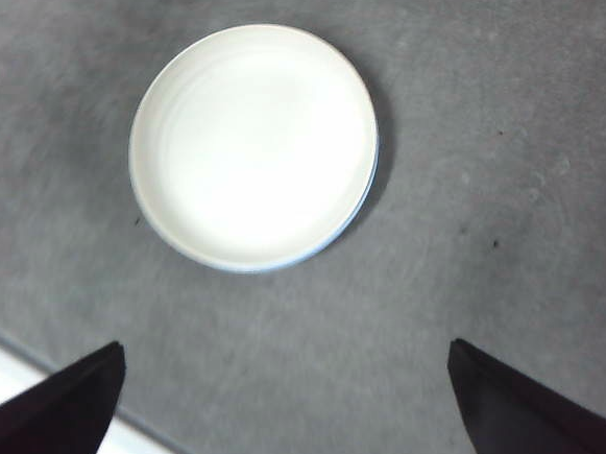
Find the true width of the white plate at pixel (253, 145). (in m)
Around 0.206 meters across.
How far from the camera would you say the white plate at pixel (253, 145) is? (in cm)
It's 39.6 centimeters away.
